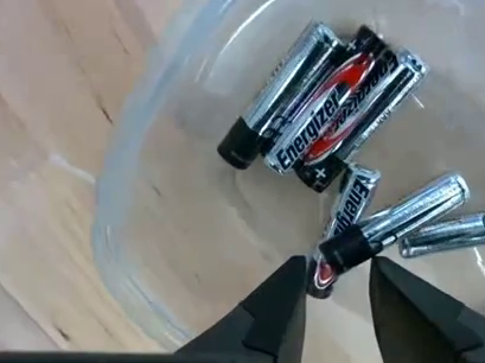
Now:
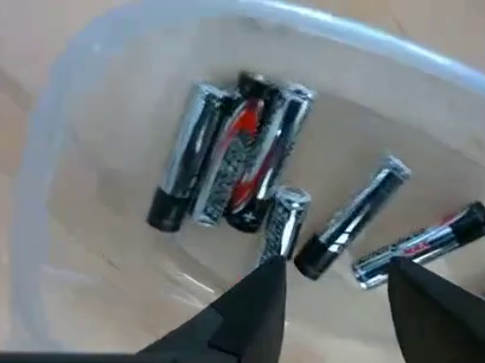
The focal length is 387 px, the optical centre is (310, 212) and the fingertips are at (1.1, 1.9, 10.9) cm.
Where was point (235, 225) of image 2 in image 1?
[303, 179]
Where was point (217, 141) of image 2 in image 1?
[315, 88]
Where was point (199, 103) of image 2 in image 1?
[312, 42]
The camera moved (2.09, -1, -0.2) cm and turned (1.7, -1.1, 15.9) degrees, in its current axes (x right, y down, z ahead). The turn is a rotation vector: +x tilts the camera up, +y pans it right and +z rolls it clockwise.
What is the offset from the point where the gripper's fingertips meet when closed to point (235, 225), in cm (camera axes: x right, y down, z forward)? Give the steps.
Match in image 1: (303, 179)
Lens distortion: small
Without the rotation = (303, 179) rotated by (-1.7, 1.1, -15.9) degrees = (303, 193)
Disparity in x = 303 - 235 = 68 px
Pixels from centre = 303 - 310 = -7 px
Depth = (focal length * move right - pixels from centre * move ahead) / disparity = (387 * 2.09 - (-7) * (-0.2)) / 68 = (808.83 - 1.4) / 68 = 807.43 / 68 = 11.9 cm
Right of the camera = (x - centre x) * depth / focal length = (235 - 310) * 11.9 / 387 = -2.3 cm
Down from the camera = (y - centre y) * depth / focal length = (225 - 212) * 11.9 / 387 = 0.4 cm
From the fingertips = (right, down, depth) - fingertips = (-2.3, 0.4, 11.9) - (1.1, 1.9, 10.9) = (-3.4, -1.5, 1.0) cm
Between the fingers? maybe
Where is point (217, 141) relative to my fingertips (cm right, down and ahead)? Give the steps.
Match in image 1: (315, 88)
Lens distortion: small
Without the rotation = (315, 88) rotated by (-1.7, 1.1, -15.9) degrees = (290, 103)
Disparity in x = 290 - 217 = 73 px
Pixels from centre = 290 - 310 = -20 px
Depth = (focal length * move right - pixels from centre * move ahead) / disparity = (387 * 2.09 - (-20) * (-0.2)) / 73 = (808.83 - 4) / 73 = 804.83 / 73 = 11.0 cm
Right of the camera = (x - centre x) * depth / focal length = (217 - 310) * 11.0 / 387 = -2.6 cm
Down from the camera = (y - centre y) * depth / focal length = (141 - 212) * 11.0 / 387 = -2.0 cm
From the fingertips = (right, down, depth) - fingertips = (-2.6, -2.0, 11.0) - (1.1, 1.9, 10.9) = (-3.7, -3.9, 0.1) cm
Between the fingers? no
